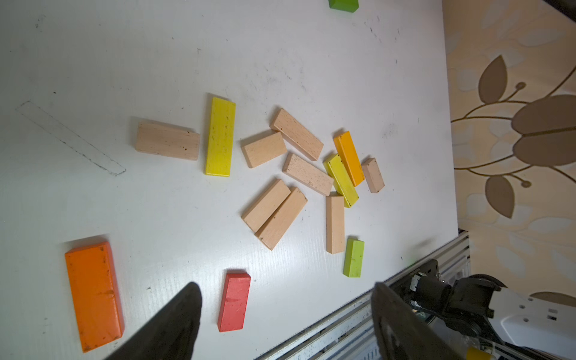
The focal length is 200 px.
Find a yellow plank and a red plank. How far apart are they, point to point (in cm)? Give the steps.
Yellow plank: pixel (220, 139), depth ~ 24.3 cm
Red plank: pixel (237, 284), depth ~ 25.0 cm
Gap across the image ~ 16.9 cm
Depth gap = 25.0 - 24.3 = 0.7 cm
Straight-line distance = sqrt(gap across the image**2 + depth gap**2) = sqrt(16.9**2 + 0.7**2) = 16.9 cm
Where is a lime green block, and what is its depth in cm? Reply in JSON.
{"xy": [355, 246], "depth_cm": 35.4}
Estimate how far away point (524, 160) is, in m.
0.498
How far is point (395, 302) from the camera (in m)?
0.078
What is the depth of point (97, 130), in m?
0.198
